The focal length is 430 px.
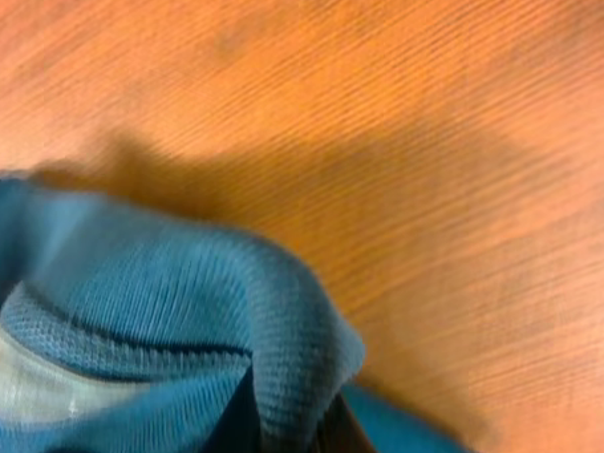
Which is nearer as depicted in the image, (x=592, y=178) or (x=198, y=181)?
(x=592, y=178)

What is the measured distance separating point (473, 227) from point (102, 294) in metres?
0.117

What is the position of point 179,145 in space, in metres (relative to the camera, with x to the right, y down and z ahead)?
(-0.044, -0.029, 0.155)

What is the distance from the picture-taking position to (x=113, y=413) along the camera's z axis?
133mm

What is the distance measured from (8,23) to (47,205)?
0.254 feet

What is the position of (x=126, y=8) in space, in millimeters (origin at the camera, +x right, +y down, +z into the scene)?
(-64, -79, 153)

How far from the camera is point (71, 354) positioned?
0.431 ft

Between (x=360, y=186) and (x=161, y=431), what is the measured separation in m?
0.099

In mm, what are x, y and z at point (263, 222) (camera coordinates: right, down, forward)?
(-14, -1, 152)

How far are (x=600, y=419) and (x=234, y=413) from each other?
131mm

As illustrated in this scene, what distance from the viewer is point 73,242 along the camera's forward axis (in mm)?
138

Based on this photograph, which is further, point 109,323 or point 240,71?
point 240,71

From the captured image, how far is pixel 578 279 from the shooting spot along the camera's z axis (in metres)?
0.135

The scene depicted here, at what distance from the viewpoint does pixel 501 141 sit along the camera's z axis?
0.135 meters

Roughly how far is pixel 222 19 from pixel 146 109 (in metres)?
0.042

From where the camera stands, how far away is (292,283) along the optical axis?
9.7 centimetres

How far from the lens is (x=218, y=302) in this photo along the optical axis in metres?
0.117

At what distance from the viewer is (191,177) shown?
0.155 meters

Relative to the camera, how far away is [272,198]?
0.493 ft

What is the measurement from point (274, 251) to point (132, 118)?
0.286 ft
